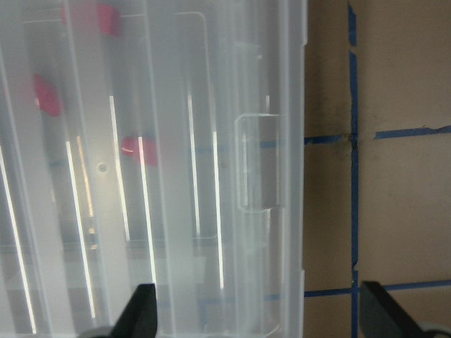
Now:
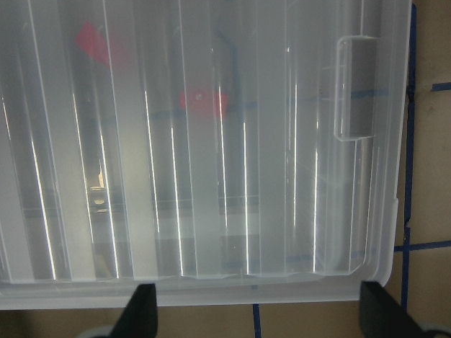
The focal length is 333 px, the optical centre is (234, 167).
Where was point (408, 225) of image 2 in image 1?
[355, 268]
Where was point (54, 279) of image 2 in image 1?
out of view
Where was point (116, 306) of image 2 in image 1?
out of view
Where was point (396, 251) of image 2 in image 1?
[344, 294]
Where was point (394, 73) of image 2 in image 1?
[295, 148]
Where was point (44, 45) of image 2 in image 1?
out of view
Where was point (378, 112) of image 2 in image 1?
[282, 184]
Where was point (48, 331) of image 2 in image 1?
out of view
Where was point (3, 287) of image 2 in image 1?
out of view
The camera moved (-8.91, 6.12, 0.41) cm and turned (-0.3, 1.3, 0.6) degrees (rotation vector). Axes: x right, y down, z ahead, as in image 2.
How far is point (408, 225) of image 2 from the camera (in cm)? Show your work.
Match in image 1: (355, 268)
Lens distortion: small
With the camera's turn undone = (355, 268) rotated by (0.3, -1.3, -0.6) degrees = (347, 264)
Parallax in x = 347 - 408 = -61 px
Pixels from centre = 347 - 234 = 113 px
Depth = (focal length * move right - pixels from centre * move ahead) / parallax = (333 * (-8.91) - 113 * 0.41) / (-61) = (-2967.03 - 46.33) / (-61) = -3013.36 / (-61) = 49.4 cm
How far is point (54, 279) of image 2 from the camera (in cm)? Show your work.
Match in image 1: out of view, so can't triangulate
Depth by eye: about 33.1 cm
